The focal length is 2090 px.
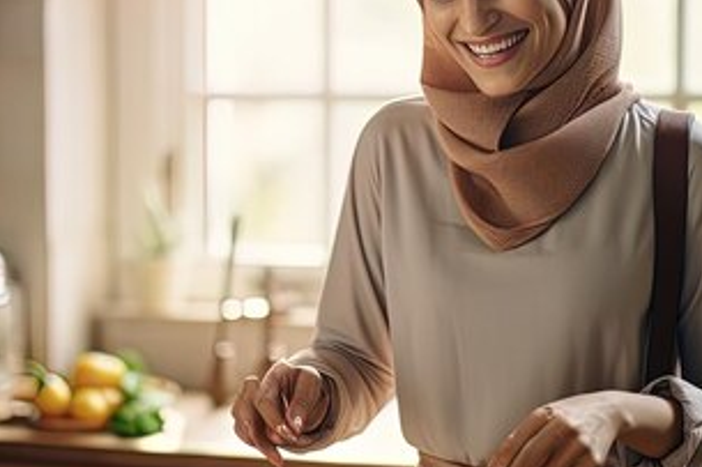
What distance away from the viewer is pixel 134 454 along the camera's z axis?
3751 mm

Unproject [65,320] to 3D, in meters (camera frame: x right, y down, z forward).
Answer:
(-0.59, 0.18, 4.32)

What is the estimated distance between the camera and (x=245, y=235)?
4.48 m

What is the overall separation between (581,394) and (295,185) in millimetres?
1958

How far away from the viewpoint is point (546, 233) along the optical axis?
2.56 meters

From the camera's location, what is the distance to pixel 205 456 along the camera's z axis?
3.69 m

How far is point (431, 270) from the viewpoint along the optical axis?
8.55 ft

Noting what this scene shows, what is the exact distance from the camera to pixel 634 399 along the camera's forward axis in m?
2.32

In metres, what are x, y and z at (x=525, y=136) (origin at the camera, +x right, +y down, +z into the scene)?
(0.22, -0.12, 2.60)

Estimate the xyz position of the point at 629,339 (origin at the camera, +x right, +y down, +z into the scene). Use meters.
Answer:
(0.34, 0.13, 2.53)

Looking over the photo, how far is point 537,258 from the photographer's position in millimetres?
2555

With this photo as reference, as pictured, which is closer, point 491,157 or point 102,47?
point 491,157

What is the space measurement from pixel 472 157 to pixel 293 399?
373mm

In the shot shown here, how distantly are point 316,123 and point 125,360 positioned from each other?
2.16 feet

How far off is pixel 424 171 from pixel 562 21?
0.89ft

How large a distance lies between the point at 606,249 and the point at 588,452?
43 cm

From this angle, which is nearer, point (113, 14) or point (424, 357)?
point (424, 357)

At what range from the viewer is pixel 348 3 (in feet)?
14.2

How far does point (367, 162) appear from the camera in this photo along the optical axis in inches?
107

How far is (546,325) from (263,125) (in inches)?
77.5

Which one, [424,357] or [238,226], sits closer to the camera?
[424,357]
